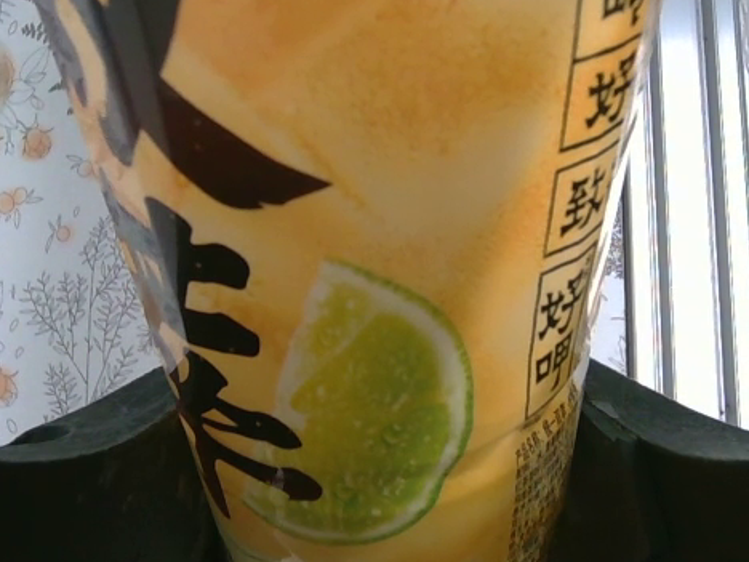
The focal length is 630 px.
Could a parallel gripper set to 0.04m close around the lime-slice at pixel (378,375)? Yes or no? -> yes
